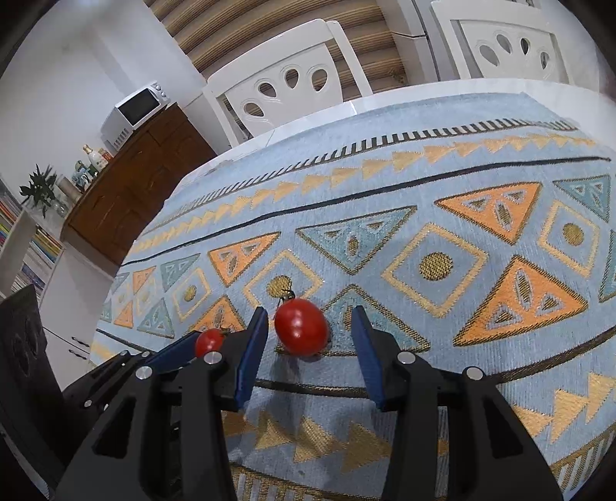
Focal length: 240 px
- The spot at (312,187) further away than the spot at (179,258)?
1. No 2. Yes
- 1. No
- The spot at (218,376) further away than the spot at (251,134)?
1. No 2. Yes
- 1. No
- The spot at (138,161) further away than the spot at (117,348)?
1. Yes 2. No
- 1. Yes
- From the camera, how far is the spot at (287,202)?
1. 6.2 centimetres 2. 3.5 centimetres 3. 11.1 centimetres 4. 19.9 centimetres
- 4. 19.9 centimetres
